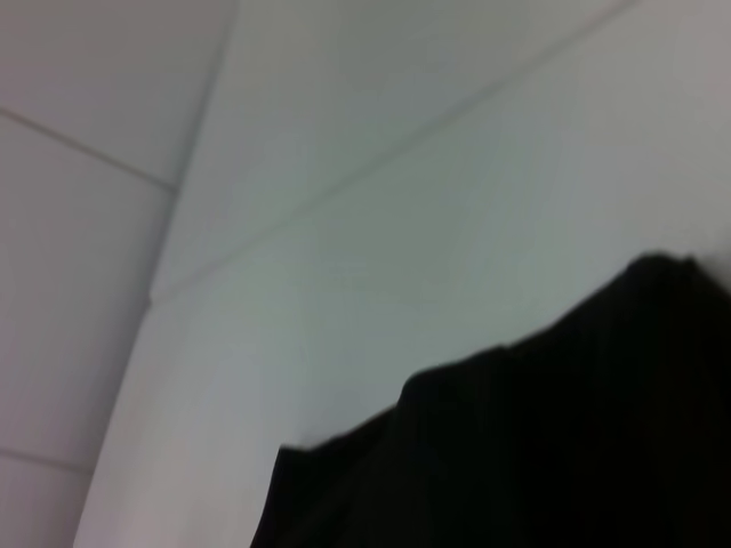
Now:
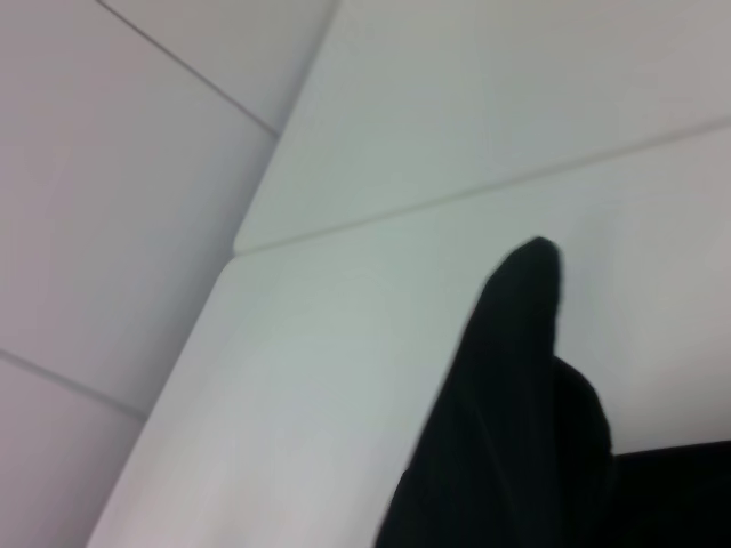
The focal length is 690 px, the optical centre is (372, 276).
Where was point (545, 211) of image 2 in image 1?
[387, 207]
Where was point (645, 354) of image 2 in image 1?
[462, 300]
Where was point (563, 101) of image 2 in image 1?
[393, 112]
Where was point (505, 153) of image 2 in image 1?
[356, 167]
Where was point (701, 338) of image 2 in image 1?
[497, 274]
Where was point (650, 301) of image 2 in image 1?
[462, 257]
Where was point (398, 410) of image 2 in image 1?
[293, 410]
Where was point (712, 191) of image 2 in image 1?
[496, 155]
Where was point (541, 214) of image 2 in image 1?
[385, 209]
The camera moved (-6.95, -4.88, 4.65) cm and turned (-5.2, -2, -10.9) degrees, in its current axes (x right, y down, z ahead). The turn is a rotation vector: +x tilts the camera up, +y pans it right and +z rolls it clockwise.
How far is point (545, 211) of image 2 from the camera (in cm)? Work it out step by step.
In image 1: (387, 207)
Lens distortion: small
With the camera's turn undone = (387, 207) rotated by (5.2, 2, 10.9) degrees = (430, 150)
Shift in x = 430 - 545 = -115 px
Pixels from centre = 430 - 372 = 58 px
Depth = (focal length * move right - pixels from centre * move ahead) / shift = (690 * (-6.95) - 58 * 4.65) / (-115) = (-4795.5 - 269.7) / (-115) = -5065.2 / (-115) = 44.0 cm
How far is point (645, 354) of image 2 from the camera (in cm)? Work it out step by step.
In image 1: (462, 300)
Lens distortion: small
With the camera's turn undone = (462, 300) rotated by (5.2, 2, 10.9) degrees = (486, 257)
Shift in x = 486 - 645 = -159 px
Pixels from centre = 486 - 372 = 114 px
Depth = (focal length * move right - pixels from centre * move ahead) / shift = (690 * (-6.95) - 114 * 4.65) / (-159) = (-4795.5 - 530.1) / (-159) = -5325.6 / (-159) = 33.5 cm
